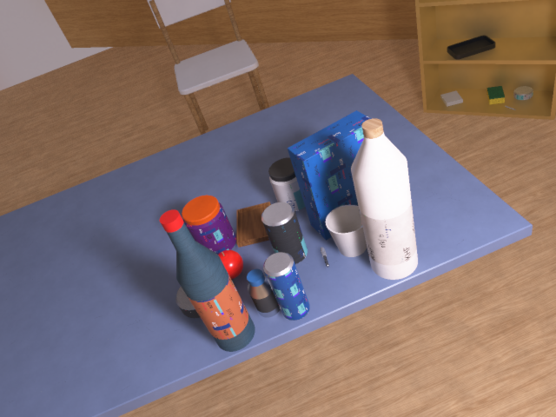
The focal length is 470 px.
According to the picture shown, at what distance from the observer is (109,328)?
3.172ft

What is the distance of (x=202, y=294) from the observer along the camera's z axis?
0.741 meters

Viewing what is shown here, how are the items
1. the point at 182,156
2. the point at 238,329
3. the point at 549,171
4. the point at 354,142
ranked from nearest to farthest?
the point at 238,329 → the point at 354,142 → the point at 182,156 → the point at 549,171

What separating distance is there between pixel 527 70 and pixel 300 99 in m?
1.485

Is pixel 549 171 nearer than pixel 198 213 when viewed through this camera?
No

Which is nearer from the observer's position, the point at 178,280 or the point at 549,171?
the point at 178,280

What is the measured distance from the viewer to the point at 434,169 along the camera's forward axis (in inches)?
41.79

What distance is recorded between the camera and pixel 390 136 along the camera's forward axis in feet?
3.929

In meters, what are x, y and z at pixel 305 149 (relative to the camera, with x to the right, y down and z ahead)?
(0.051, -0.109, 0.880)

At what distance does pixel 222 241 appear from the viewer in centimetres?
101.1

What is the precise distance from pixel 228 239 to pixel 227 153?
39.6 cm

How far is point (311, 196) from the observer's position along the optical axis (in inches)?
36.32

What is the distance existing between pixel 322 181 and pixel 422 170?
0.297 meters

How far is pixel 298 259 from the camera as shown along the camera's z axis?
3.117 feet

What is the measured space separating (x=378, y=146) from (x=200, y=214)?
1.387 ft

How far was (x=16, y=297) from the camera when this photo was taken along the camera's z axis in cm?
112.0

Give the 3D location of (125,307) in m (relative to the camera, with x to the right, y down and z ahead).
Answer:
(-0.322, 0.210, 0.998)
